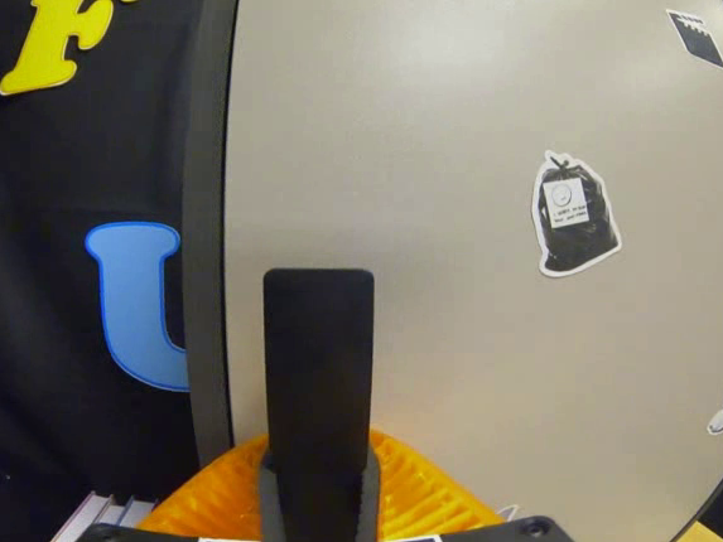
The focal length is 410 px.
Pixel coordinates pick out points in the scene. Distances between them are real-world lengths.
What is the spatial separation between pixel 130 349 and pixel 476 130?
0.563 meters

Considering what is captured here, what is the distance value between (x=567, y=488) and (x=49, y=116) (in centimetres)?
79.4

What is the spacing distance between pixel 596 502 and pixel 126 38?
33.62 inches

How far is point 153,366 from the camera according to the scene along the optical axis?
0.526 meters

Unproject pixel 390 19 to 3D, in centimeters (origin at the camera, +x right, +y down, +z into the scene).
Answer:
(1.4, -11.2, 13.3)

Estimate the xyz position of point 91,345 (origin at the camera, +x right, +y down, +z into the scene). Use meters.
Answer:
(-0.399, 0.134, 0.514)

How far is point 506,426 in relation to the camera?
0.154 meters

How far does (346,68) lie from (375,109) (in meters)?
0.021

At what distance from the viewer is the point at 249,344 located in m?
0.138

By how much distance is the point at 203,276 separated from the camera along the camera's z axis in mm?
135

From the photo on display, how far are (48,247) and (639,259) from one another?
2.243 ft

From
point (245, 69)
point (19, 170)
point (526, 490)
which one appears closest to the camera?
point (245, 69)

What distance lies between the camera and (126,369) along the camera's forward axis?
0.519m

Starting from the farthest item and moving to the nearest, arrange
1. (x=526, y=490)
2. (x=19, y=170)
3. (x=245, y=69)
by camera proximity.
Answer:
(x=19, y=170)
(x=526, y=490)
(x=245, y=69)

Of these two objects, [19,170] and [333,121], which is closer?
[333,121]

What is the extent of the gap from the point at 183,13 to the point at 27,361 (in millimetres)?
712

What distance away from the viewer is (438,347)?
5.78 inches

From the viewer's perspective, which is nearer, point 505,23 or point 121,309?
point 505,23

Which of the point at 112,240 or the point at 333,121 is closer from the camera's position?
the point at 333,121

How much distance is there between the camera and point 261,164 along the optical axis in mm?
134

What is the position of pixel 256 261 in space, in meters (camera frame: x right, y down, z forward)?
(-0.035, -0.004, 0.136)

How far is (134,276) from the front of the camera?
51.7 cm

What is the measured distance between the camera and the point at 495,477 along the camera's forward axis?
0.157m
